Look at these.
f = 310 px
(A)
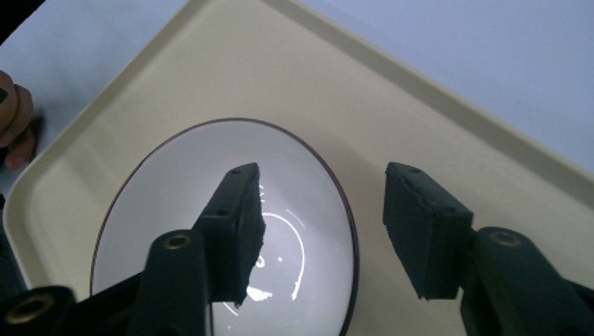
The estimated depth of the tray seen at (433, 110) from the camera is 16.9 centimetres.
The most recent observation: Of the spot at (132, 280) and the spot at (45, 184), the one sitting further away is the spot at (45, 184).
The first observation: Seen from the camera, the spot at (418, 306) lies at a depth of 14.6 centimetres.
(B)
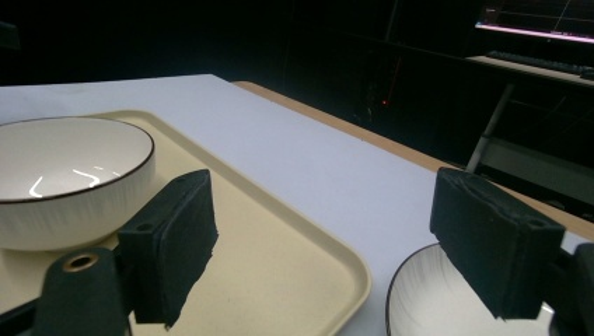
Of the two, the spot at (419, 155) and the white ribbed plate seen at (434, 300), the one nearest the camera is the white ribbed plate seen at (434, 300).
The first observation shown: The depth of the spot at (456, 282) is 7.6 centimetres.
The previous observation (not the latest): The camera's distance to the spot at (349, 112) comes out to 18.6 centimetres.
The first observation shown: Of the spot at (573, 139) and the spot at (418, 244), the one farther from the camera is the spot at (573, 139).
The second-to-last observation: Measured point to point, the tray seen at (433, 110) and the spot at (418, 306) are 10.2 centimetres apart.
